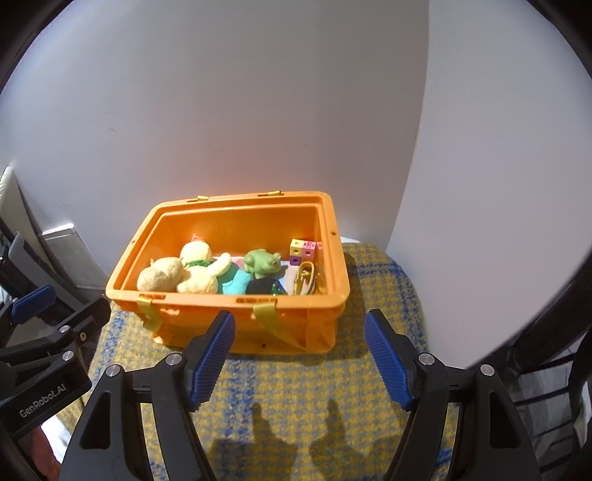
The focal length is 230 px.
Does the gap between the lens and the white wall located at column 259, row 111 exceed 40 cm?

no

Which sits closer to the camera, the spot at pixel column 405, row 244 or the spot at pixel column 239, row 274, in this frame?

It looks like the spot at pixel column 239, row 274 is nearer.

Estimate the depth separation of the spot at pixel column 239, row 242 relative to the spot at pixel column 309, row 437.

The spot at pixel column 239, row 242 is 15.4 cm farther back.

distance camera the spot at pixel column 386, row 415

22.3 cm, roughly.

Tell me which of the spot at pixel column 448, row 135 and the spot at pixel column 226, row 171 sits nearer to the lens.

It looks like the spot at pixel column 448, row 135 is nearer.

